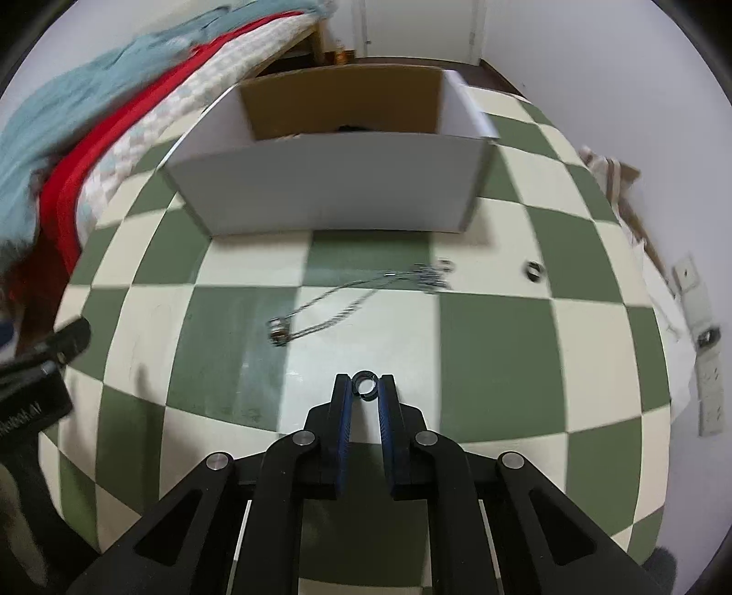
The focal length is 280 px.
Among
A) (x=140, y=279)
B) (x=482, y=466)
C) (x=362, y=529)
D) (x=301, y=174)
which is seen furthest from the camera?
(x=140, y=279)

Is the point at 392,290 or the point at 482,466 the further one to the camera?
the point at 392,290

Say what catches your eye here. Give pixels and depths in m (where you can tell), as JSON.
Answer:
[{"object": "white cardboard box", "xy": [330, 183], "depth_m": 0.141}, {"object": "small dark ring", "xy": [365, 383]}, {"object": "silver chain necklace", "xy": [280, 331]}, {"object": "checkered table", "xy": [494, 348], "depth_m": 0.134}]

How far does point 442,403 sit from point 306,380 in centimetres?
6.6

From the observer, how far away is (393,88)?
0.174 m

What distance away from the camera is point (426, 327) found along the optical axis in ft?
0.463

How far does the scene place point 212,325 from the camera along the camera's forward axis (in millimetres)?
148

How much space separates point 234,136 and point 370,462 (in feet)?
0.829

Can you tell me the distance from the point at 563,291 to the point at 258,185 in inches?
7.66

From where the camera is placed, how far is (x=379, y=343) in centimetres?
13.9

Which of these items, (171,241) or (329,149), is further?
(171,241)

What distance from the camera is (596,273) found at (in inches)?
5.88

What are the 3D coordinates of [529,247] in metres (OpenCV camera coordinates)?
(0.109, -0.042, 0.159)

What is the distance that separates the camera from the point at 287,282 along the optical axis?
0.156 m

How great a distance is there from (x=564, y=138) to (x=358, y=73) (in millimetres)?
251

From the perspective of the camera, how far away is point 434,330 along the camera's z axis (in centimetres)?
14.0

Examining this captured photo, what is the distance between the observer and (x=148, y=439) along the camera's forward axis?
119mm

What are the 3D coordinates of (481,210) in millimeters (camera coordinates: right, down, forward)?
(80, -69, 173)
